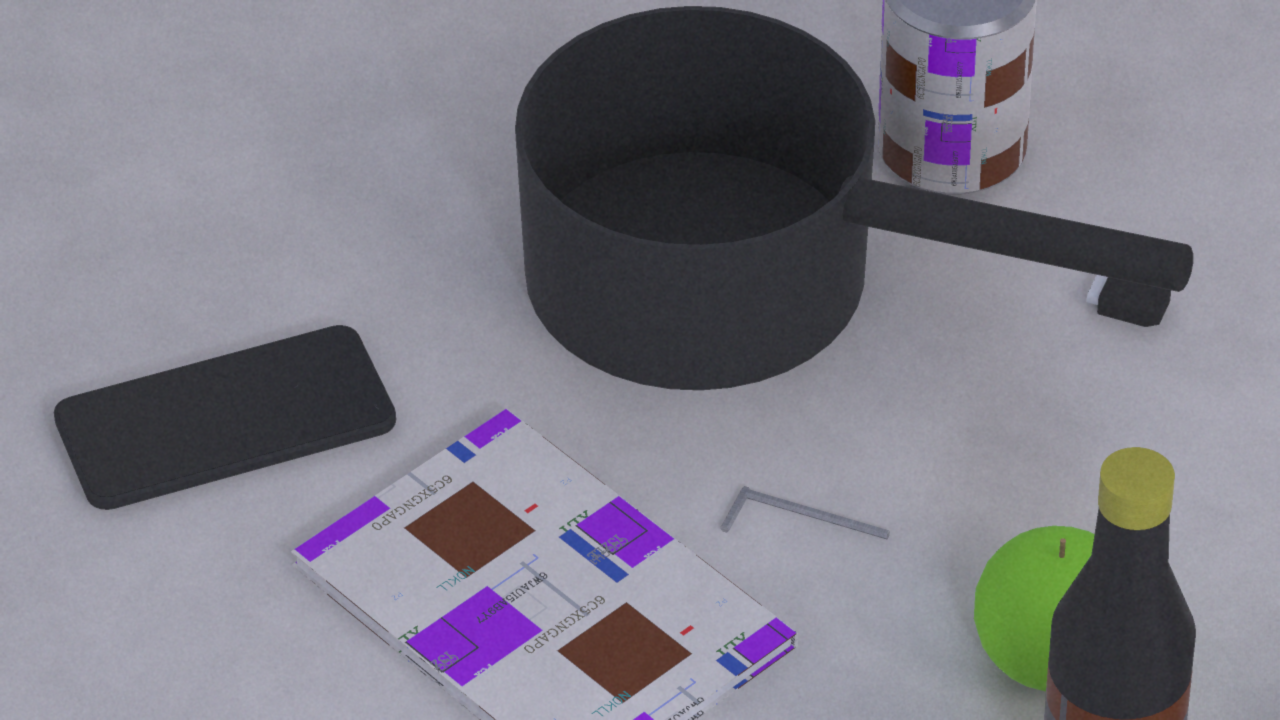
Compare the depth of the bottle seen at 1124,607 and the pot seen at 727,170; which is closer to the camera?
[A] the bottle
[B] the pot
A
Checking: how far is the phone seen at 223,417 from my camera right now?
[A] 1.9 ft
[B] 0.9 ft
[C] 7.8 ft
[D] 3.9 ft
C
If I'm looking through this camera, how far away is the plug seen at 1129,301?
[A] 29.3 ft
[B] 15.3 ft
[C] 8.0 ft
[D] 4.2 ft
C
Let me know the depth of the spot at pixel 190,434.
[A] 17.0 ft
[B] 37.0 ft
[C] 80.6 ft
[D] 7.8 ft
D
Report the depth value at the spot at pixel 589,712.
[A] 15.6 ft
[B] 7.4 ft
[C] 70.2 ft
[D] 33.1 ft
B
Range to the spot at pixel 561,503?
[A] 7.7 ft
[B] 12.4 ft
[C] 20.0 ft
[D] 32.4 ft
A
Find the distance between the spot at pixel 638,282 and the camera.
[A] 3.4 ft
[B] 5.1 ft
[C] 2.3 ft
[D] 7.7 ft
D
